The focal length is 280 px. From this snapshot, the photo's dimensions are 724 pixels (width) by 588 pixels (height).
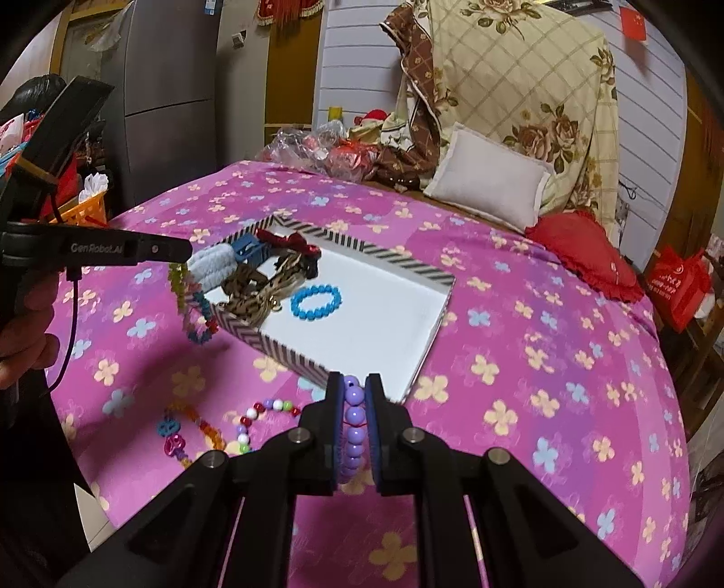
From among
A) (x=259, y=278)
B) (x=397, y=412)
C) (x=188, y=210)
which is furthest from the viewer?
(x=188, y=210)

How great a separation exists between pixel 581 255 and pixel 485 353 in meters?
0.536

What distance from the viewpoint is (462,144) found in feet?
2.761

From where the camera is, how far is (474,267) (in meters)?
0.463

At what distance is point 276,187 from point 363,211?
0.288 m

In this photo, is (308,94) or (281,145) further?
(308,94)

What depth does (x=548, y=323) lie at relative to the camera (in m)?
0.364

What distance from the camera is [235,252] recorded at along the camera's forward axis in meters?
0.377

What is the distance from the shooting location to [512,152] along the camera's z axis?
781 mm

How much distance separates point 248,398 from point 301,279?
0.616ft

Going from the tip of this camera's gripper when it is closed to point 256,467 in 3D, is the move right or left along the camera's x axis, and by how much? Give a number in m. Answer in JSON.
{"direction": "left", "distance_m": 0.025}

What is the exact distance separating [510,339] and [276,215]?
1.388 feet

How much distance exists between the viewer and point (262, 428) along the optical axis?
218 millimetres

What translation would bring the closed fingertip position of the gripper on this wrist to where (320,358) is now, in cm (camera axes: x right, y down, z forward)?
(-3.1, 1.4, 15.5)

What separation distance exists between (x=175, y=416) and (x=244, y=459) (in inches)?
8.02

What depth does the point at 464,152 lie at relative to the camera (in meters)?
0.832

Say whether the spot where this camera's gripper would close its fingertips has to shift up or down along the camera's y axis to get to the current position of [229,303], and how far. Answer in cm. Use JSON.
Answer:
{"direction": "up", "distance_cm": 4.3}

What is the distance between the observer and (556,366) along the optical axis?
0.296 m

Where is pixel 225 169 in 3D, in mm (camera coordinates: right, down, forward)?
(-408, -463, 765)

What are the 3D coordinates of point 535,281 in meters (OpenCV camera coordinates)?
(0.374, -0.056, 0.462)

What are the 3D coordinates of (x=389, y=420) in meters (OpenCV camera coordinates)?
(0.013, 0.035, 0.083)

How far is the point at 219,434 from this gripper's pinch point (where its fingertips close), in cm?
15.5

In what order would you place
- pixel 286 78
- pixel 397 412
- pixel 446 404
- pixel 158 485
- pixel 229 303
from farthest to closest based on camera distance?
pixel 286 78
pixel 229 303
pixel 446 404
pixel 158 485
pixel 397 412

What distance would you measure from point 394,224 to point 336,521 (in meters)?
0.524

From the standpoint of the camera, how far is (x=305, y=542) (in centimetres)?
14.7

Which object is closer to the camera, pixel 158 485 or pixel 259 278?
pixel 158 485

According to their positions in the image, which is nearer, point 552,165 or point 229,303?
point 229,303
